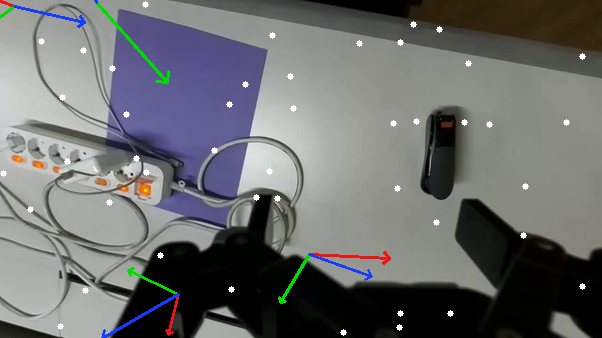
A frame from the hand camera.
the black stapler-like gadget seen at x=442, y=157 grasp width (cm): 4.3
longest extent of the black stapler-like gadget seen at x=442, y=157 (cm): 12.8
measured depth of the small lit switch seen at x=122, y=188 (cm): 61.2
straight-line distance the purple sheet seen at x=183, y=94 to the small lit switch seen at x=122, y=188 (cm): 20.0
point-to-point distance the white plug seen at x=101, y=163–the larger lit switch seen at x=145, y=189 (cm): 9.5
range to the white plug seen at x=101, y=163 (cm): 52.5
